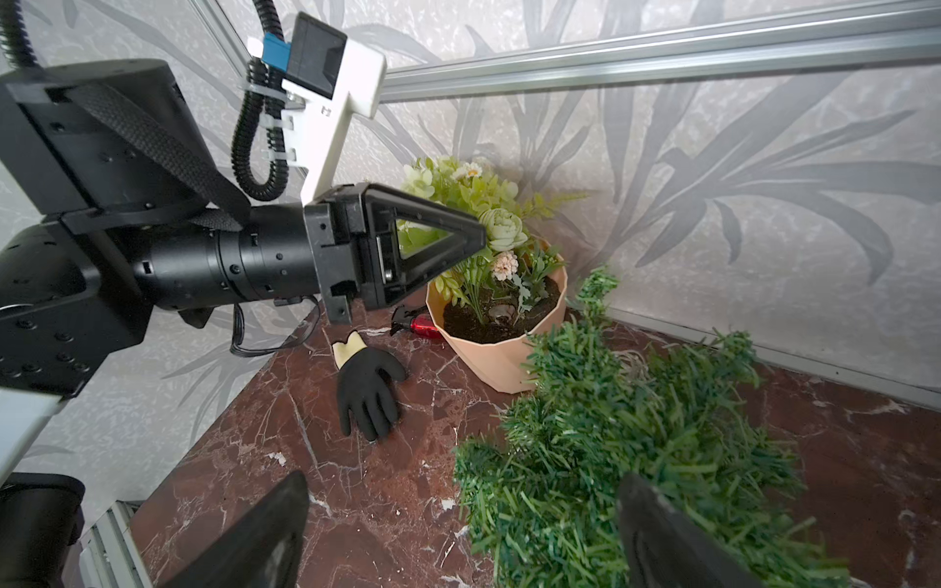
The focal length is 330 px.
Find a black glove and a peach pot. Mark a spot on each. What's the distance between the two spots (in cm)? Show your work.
Black glove: pixel (364, 395), depth ≈ 60.2 cm
Peach pot: pixel (494, 360), depth ≈ 43.3 cm
Offset across the image ≈ 23.7 cm
Depth offset = 60.2 − 43.3 = 16.9 cm
Total distance = √(offset across the image² + depth offset²) = √(23.7² + 16.9²) = 29.1 cm
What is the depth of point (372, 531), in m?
0.488
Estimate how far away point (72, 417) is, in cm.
58.3
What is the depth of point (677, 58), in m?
0.300
